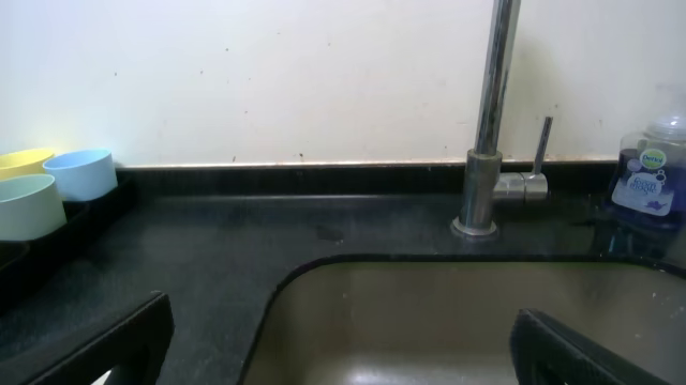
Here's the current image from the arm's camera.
The left-right offset of the tap @ (491,117) with respect to the end effector is one hundred fifty-five millimetres right.
The tap @ (491,117) lies ahead of the gripper tips, along the gripper axis, by three hundred three millimetres.
